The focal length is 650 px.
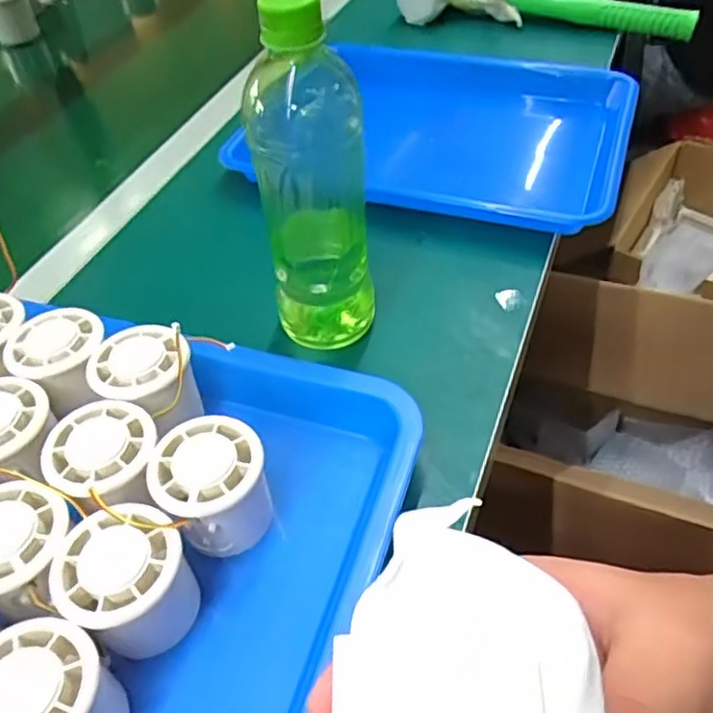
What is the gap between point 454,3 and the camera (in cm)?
78.5

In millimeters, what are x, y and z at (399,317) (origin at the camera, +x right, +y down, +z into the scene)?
(31, -28, 460)

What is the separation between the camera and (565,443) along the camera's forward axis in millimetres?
1049

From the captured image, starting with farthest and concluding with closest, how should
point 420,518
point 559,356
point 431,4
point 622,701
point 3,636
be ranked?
point 559,356, point 431,4, point 3,636, point 420,518, point 622,701

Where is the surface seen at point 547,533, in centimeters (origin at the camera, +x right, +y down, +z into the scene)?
(21.9, 20.4, 74.4)

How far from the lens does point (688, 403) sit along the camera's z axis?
0.95m

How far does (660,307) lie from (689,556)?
1.222 ft

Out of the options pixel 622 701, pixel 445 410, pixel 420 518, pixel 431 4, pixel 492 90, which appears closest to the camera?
pixel 622 701

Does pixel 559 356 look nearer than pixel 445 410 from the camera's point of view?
No

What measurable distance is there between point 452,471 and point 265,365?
12.9 cm

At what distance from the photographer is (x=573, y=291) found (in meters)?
0.94

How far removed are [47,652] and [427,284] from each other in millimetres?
334

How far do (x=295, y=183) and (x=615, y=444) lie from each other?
0.88 metres

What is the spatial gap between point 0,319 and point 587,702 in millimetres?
388

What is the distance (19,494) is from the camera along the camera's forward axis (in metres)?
0.32

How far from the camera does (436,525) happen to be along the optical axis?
0.22 m

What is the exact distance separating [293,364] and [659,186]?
41.32 inches

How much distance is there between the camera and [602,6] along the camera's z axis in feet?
2.54

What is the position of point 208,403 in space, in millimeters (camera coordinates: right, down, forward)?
(-91, 29, 398)

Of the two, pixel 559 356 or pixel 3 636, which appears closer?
pixel 3 636

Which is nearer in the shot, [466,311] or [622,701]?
[622,701]

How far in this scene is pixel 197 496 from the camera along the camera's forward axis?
1.017 ft

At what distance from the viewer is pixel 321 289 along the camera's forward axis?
40.5cm
